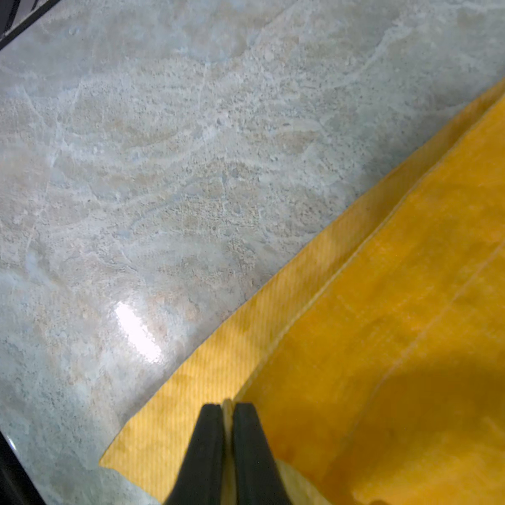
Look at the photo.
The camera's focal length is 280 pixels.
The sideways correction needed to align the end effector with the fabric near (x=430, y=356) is 3.8 inches right.
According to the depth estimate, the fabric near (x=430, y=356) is 5.3 inches from the camera.
